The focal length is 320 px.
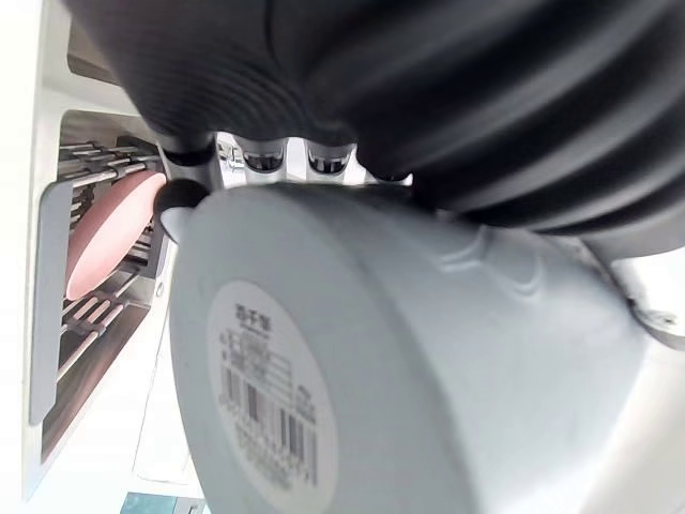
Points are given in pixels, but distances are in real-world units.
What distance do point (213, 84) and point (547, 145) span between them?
61mm

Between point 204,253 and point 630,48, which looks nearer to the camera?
point 630,48

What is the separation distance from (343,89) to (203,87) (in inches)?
1.22

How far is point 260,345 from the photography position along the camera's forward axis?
7.2 cm

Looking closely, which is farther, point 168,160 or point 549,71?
point 168,160

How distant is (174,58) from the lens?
5.8 centimetres

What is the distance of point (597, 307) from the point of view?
72 mm

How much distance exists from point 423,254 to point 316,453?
4.5 centimetres

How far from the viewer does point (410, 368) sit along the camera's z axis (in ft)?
0.16

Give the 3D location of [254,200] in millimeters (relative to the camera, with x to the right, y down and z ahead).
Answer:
(-19, -13, 64)

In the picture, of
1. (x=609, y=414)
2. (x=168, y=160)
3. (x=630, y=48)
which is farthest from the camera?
(x=168, y=160)

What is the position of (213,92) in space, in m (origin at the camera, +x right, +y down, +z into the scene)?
(-0.028, -0.035, 0.065)

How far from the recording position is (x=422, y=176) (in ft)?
0.21

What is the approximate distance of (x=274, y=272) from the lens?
6.4cm

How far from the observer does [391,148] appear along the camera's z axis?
6.1cm

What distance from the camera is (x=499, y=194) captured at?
6.2 centimetres

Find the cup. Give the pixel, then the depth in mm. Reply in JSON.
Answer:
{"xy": [408, 352], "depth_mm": 48}

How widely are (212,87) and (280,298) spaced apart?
0.04 meters
